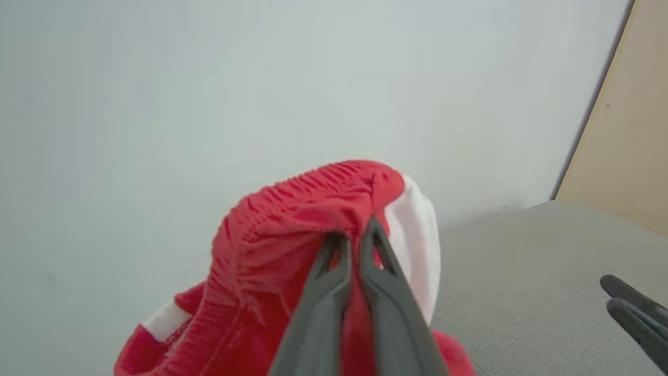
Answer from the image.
nearer the camera, point <567, 101> or point <443, 58>: Point <443, 58>.
depth at point <454, 84>: 76 centimetres.
line length point <581, 355> to point <449, 13>: 65 centimetres.
sensor-to-point <441, 95> distance: 75 centimetres.
farther from lens, point <449, 13> or point <450, 165>: Point <450, 165>.
point <441, 95> to point <567, 101> dist: 81 centimetres.
measured depth of point <581, 355>: 44 centimetres.
